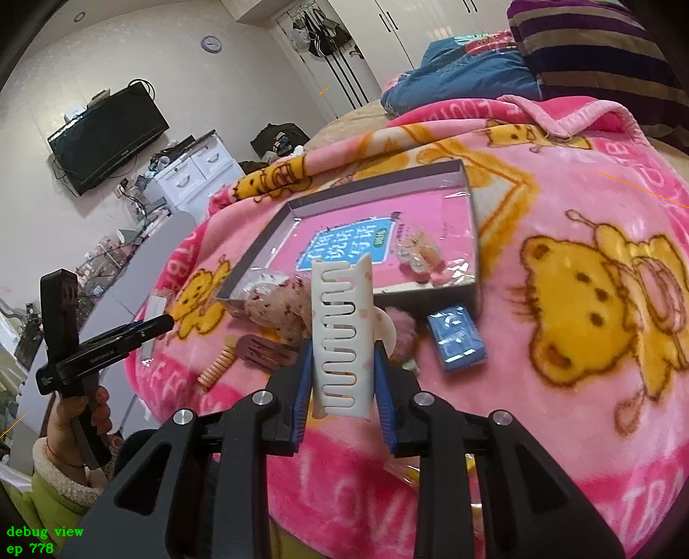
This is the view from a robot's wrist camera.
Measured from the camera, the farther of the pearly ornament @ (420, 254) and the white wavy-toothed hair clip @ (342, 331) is the pearly ornament.
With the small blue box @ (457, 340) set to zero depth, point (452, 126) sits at 10.0 inches.
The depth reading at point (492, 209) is 10.4 inches.
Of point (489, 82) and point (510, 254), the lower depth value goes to point (510, 254).
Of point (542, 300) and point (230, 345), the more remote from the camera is point (230, 345).
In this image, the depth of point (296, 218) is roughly 18.1 inches.
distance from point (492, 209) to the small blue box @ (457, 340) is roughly 7.5 inches
